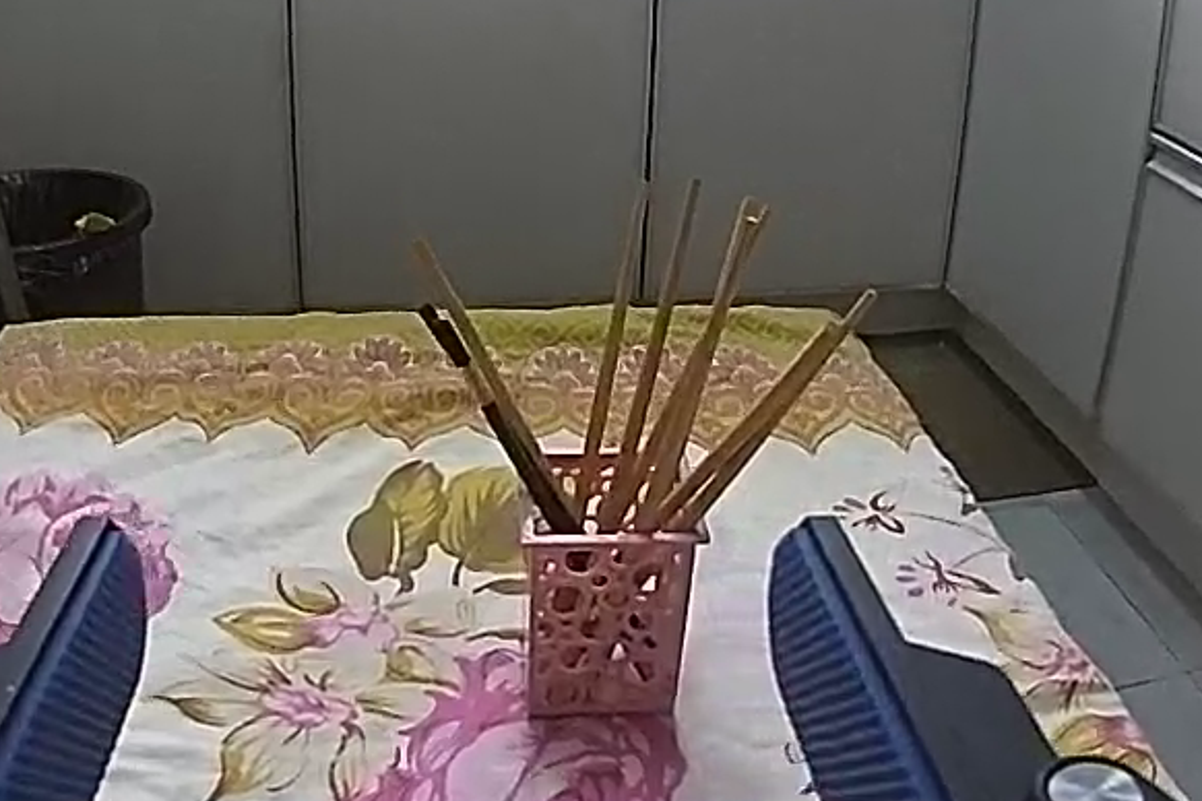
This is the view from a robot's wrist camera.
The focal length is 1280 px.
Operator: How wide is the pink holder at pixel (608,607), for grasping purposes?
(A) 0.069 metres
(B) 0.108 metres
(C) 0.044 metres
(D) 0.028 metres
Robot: A
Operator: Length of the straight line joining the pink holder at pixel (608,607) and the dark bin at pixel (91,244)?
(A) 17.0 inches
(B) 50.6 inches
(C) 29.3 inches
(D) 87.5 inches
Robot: C
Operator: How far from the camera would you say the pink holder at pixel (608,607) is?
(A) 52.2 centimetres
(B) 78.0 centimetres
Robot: A
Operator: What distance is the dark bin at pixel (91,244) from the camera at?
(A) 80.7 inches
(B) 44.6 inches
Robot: B
